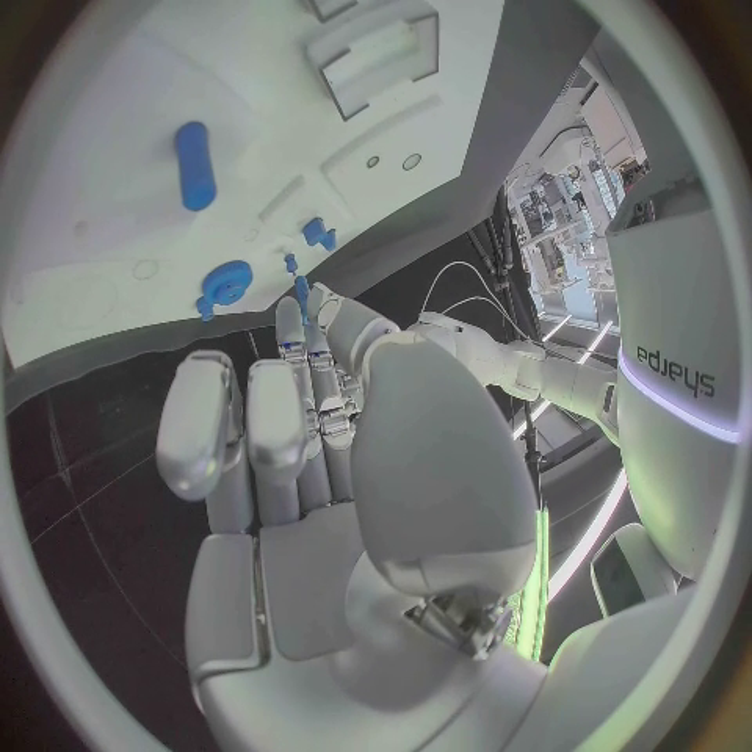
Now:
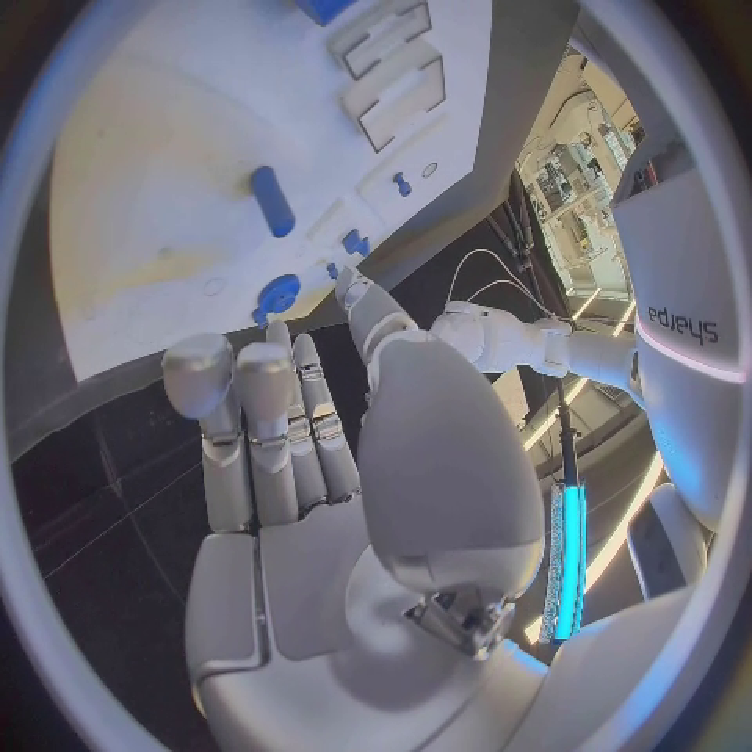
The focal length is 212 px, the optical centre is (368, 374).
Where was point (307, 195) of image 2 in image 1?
[257, 166]
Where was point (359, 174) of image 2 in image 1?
[324, 149]
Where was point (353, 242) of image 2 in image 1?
[315, 232]
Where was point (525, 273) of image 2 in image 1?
[501, 293]
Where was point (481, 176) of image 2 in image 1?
[468, 184]
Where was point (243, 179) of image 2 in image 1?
[169, 136]
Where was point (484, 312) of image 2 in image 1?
[459, 327]
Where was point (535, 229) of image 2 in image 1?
[515, 251]
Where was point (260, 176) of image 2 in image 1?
[186, 133]
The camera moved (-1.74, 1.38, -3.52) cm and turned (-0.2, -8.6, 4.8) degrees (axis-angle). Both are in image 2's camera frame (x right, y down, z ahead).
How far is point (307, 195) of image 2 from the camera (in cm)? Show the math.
In image 1: (257, 166)
Lens distortion: too large to triangulate
Estimated depth ≈ 15.3 cm
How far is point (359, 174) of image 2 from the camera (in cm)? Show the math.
In image 1: (324, 149)
Lens distortion: too large to triangulate
Estimated depth ≈ 16.4 cm
